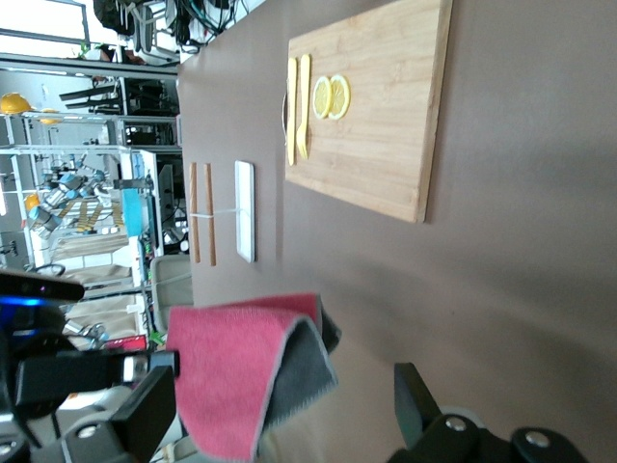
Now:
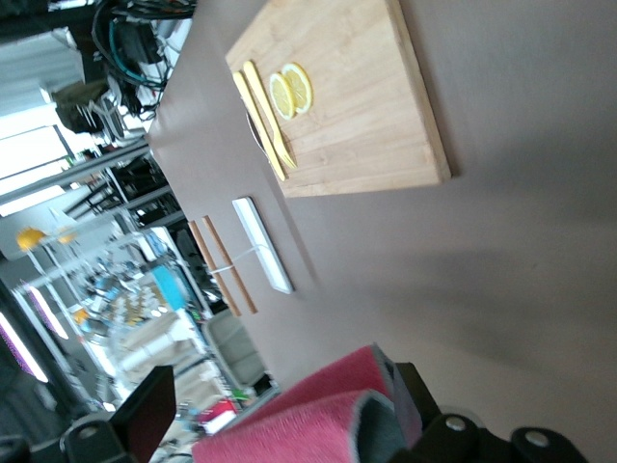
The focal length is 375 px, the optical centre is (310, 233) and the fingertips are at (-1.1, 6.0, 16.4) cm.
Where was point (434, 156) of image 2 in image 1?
[418, 200]
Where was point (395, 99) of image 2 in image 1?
[408, 145]
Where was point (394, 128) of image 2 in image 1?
[398, 166]
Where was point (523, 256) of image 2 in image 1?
[449, 301]
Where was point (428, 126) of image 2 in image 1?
[423, 176]
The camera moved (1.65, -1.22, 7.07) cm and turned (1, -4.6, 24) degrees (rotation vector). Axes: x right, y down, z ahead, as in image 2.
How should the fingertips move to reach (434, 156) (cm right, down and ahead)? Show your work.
Same point in image 1: (418, 200)
Lens distortion: small
Without the rotation = (418, 200) rotated by (-1, 4.6, -24) degrees = (428, 157)
Disparity in x = 428 - 434 = -6 px, too small to triangulate
Depth by eye: about 33.8 cm
Right of the camera = (x - centre x) * depth / focal length = (434 - 310) * 33.8 / 375 = 11.2 cm
Down from the camera = (y - centre y) * depth / focal length = (156 - 233) * 33.8 / 375 = -6.9 cm
From the fingertips = (right, down, depth) - fingertips = (11.2, -6.9, 33.8) - (-1.1, 6.0, 16.4) = (12.3, -12.9, 17.4) cm
If I closed now, would that point be between the fingertips? no
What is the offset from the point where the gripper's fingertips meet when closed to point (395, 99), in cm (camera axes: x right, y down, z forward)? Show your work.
Same point in image 1: (408, 145)
Lens distortion: small
Without the rotation = (408, 145) rotated by (-1, 4.6, -24) degrees = (395, 111)
Disparity in y = 111 - 99 = 12 px
Pixels from centre = 111 - 233 = -122 px
Depth = (focal length * move down - pixels from centre * move ahead) / disparity = (375 * (-1.22) - (-122) * 7.07) / 12 = (-457.5 - (-862.54)) / 12 = 405.04 / 12 = 33.8 cm
Right of the camera = (x - centre x) * depth / focal length = (395 - 310) * 33.8 / 375 = 7.7 cm
Down from the camera = (y - centre y) * depth / focal length = (99 - 233) * 33.8 / 375 = -12.1 cm
From the fingertips = (right, down, depth) - fingertips = (7.7, -12.1, 33.8) - (-1.1, 6.0, 16.4) = (8.8, -18.1, 17.4) cm
If I closed now, would that point be between the fingertips? no
